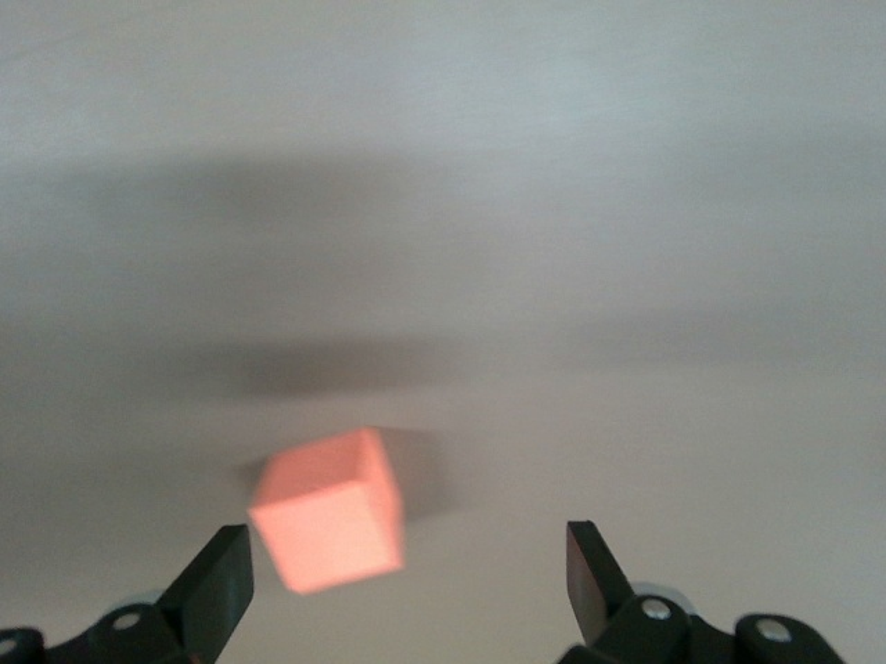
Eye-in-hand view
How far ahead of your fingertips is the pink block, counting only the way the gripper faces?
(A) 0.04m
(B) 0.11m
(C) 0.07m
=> B
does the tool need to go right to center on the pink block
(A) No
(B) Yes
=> A
